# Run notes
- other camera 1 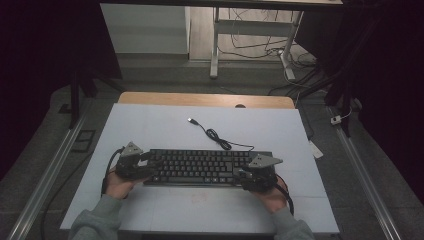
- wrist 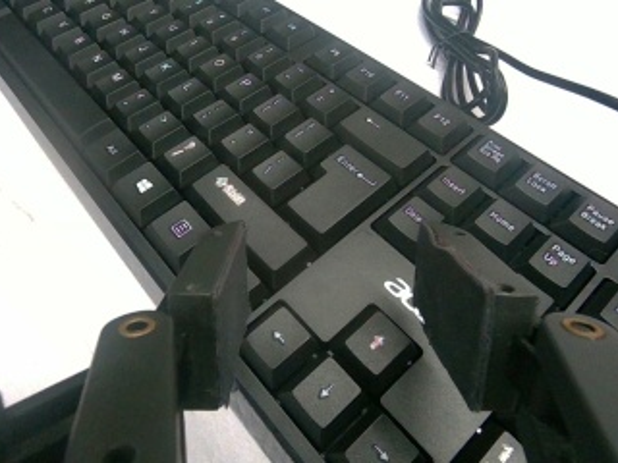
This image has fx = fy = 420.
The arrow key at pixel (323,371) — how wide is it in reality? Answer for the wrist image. The breadth of the arrow key at pixel (323,371) is about 1.6 cm.
